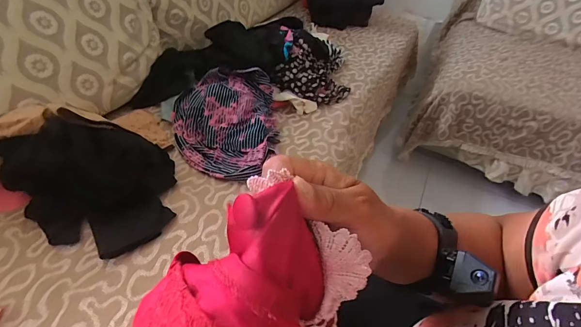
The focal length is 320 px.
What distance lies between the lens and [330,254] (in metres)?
0.19

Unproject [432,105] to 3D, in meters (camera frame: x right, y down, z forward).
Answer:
(0.496, -0.204, 1.118)

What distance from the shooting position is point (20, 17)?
0.58 meters

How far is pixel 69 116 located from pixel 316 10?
2.892 feet

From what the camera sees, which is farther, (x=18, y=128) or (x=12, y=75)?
(x=12, y=75)

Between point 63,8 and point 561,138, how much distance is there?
1.35 metres

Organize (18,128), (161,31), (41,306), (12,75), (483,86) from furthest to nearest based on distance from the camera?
(483,86), (161,31), (12,75), (18,128), (41,306)

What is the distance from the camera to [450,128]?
3.668 feet

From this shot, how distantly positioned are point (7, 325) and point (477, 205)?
1344 mm

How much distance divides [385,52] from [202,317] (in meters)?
1.08

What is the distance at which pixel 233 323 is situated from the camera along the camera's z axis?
0.485ft

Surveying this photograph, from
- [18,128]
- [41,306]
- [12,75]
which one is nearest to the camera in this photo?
[41,306]

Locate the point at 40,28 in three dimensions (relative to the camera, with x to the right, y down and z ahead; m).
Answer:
(-0.476, -0.256, 0.602)

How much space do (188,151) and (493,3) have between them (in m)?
1.26

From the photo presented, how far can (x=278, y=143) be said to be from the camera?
2.390 ft

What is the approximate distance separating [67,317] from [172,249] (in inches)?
6.21

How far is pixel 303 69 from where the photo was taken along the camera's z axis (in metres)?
0.86

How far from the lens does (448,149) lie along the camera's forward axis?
116.9 cm

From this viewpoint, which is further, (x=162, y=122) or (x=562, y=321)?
(x=162, y=122)

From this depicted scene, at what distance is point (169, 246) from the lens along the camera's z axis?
20.33 inches

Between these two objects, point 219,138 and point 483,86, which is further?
point 483,86

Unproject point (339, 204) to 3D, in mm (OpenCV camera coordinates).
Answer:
(30, 25, 198)

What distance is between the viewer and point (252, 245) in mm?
151
